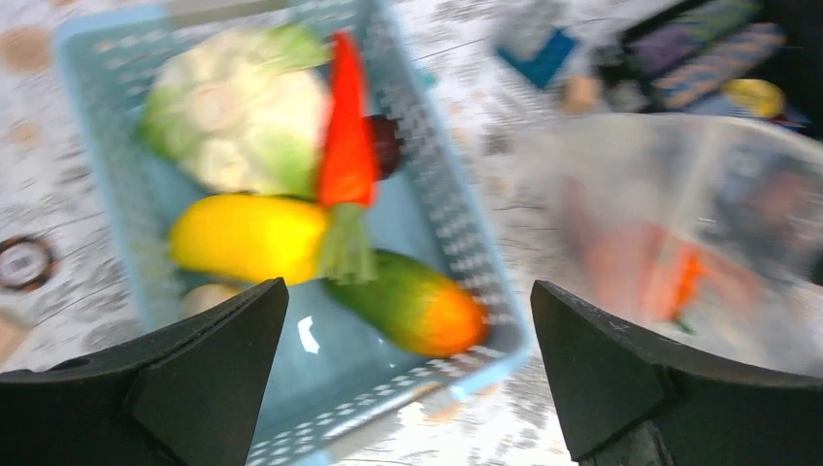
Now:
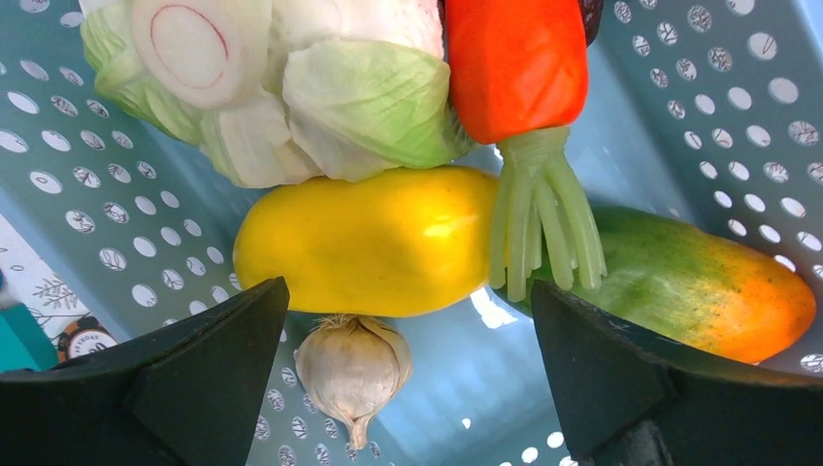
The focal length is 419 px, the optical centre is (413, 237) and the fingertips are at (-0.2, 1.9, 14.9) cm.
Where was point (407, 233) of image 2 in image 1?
[275, 234]
